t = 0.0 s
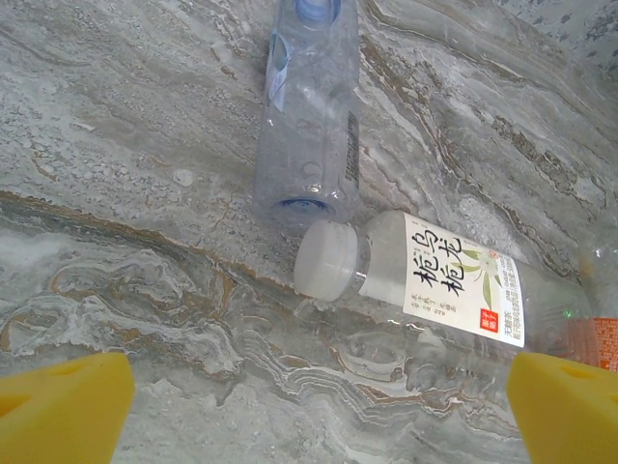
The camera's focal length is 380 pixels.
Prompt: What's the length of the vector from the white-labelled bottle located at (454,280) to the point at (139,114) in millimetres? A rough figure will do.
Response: 191 mm

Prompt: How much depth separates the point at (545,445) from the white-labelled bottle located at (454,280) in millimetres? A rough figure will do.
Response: 119 mm

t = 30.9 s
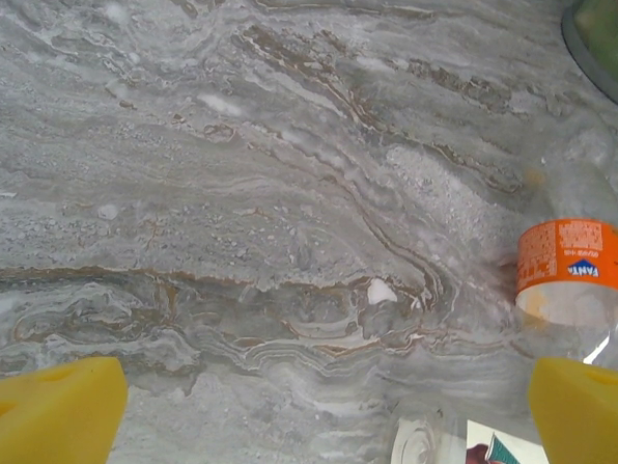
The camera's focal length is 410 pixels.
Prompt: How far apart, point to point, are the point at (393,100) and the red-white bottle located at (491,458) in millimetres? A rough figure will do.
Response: 283 mm

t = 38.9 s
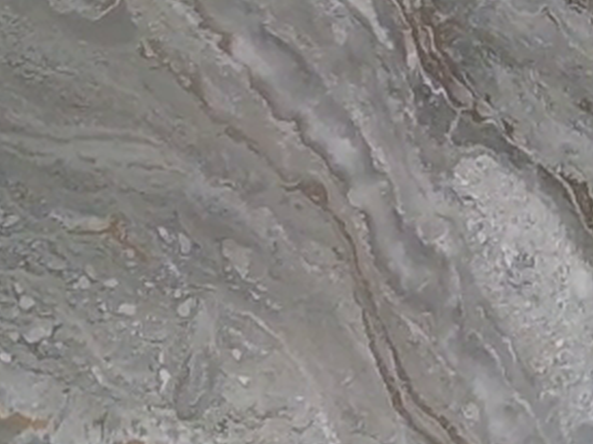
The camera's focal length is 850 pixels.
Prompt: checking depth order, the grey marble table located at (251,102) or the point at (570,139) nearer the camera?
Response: the grey marble table located at (251,102)

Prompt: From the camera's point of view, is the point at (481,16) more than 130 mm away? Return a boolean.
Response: true

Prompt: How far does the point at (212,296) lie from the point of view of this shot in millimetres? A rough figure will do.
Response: 223 mm

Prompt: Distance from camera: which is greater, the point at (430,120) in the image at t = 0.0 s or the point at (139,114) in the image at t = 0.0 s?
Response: the point at (430,120) in the image at t = 0.0 s

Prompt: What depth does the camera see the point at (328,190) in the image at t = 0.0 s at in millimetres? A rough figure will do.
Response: 178 mm

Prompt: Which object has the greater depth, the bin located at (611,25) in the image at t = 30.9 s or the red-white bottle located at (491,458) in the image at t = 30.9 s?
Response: the bin

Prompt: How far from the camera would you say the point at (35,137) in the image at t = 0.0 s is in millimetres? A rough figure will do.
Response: 178 mm

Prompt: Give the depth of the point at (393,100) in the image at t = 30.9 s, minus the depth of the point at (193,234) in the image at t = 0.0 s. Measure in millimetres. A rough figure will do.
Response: 163 mm

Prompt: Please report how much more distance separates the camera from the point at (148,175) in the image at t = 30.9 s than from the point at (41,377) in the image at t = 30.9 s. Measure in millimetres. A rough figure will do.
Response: 181 mm

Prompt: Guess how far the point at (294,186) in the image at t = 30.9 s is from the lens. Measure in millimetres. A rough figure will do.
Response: 292 mm

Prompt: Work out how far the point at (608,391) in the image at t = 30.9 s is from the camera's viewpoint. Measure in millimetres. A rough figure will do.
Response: 70 mm

